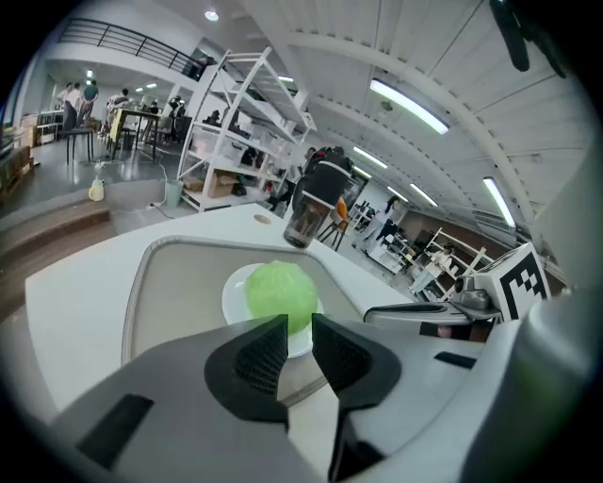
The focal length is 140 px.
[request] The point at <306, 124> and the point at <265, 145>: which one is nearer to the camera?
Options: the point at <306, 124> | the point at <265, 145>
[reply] the point at <265, 145>
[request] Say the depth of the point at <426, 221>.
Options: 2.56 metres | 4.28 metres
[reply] 4.28 metres
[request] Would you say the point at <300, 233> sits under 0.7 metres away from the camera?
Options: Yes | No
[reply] Yes
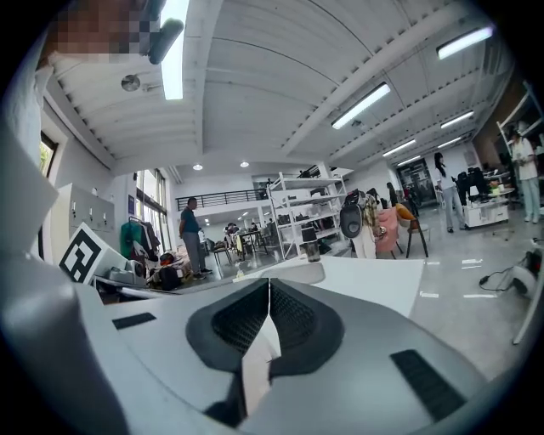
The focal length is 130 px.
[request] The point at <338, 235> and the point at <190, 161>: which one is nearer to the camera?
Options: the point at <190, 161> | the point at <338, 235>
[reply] the point at <190, 161>
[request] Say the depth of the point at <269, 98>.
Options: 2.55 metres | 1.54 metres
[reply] 1.54 metres
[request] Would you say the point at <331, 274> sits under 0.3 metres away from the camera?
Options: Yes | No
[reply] No
